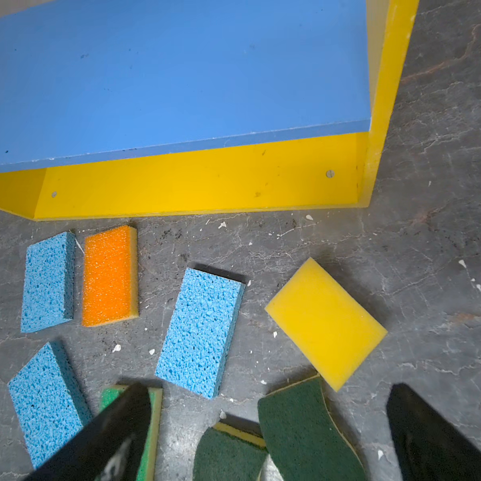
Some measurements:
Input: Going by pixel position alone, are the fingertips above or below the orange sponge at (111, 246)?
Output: Below
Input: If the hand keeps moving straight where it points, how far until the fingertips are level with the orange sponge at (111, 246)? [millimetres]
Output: 259 millimetres
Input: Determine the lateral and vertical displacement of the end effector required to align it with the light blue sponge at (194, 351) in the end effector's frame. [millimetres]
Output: Left: 81 millimetres, down: 152 millimetres
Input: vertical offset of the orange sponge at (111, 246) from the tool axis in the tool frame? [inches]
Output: Down: 3.2 inches
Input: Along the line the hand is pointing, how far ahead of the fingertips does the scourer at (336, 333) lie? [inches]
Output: 5.1 inches
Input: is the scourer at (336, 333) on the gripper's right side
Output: Yep
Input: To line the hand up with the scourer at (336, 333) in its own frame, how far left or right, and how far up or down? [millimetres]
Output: Right: 65 millimetres, down: 101 millimetres
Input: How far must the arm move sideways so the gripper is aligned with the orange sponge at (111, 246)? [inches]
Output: Left: 8.1 inches
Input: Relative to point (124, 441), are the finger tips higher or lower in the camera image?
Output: Higher
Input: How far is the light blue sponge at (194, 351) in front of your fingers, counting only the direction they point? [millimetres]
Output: 156 millimetres
